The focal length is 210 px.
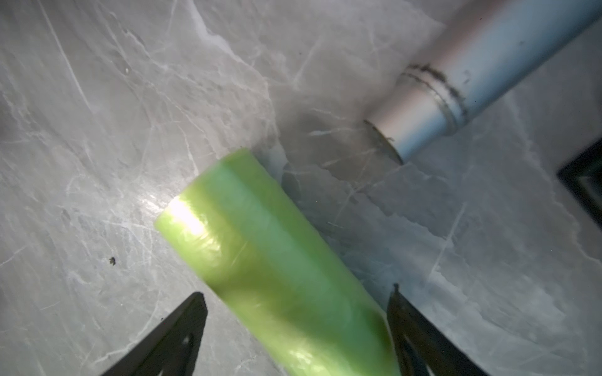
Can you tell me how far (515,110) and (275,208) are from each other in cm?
11.7

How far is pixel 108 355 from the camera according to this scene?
0.158 metres

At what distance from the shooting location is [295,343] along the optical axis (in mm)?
80

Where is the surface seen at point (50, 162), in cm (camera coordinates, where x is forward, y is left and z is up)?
(12.7, 14.7, 1.2)

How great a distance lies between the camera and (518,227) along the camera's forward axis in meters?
0.108

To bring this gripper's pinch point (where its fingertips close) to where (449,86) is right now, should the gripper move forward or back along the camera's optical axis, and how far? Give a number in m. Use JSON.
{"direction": "back", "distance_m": 0.024}

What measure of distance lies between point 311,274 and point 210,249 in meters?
0.039

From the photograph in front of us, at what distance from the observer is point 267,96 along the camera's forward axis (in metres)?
0.106

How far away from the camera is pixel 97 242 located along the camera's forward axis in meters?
0.137

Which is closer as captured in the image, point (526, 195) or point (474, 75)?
point (474, 75)

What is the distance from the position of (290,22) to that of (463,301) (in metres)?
0.167

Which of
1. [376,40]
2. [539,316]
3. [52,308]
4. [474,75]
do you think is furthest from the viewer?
[52,308]

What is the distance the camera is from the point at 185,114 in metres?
0.113

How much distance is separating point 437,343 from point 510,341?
0.107 m

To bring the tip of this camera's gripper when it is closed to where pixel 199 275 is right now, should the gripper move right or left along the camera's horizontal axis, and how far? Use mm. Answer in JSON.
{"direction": "left", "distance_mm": 38}

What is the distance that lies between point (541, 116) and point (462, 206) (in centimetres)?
4.9

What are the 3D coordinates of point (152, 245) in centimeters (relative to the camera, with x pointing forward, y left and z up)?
(13.3, 9.0, -3.6)

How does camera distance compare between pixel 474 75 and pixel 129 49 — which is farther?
pixel 129 49

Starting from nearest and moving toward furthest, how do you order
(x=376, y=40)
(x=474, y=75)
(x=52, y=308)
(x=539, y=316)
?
(x=474, y=75)
(x=376, y=40)
(x=539, y=316)
(x=52, y=308)

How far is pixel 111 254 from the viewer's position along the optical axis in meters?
0.137

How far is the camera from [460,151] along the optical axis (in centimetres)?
10.3

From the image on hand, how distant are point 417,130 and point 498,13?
0.039 metres

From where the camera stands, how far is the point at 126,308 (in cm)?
14.6

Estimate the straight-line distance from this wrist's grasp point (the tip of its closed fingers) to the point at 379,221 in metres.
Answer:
0.059

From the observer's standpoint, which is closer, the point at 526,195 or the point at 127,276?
the point at 526,195

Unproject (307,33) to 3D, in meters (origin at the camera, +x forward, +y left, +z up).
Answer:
(0.098, -0.006, 0.065)

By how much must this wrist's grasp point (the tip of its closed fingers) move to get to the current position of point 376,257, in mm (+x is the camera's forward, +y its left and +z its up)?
(24, -46, 12)
